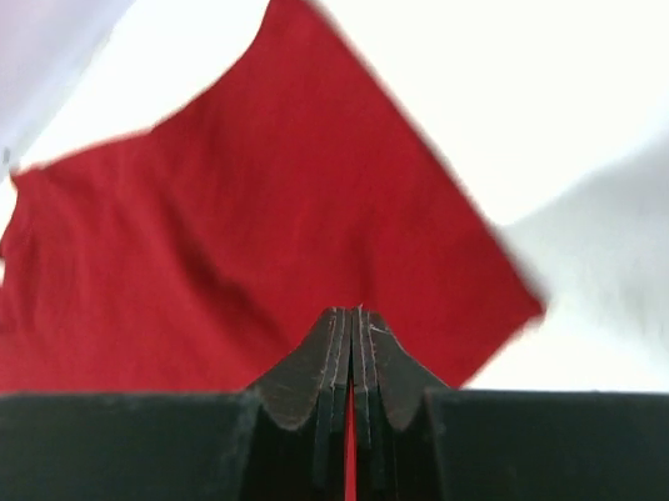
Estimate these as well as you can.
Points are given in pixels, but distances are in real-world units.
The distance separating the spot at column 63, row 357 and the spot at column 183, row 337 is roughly 5.2 inches.
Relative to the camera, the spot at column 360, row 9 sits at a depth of 8.2 inches.
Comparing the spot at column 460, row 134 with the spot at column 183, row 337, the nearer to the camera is the spot at column 460, row 134.
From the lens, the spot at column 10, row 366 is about 16.0 inches away.
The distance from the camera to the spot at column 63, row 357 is 14.5 inches.
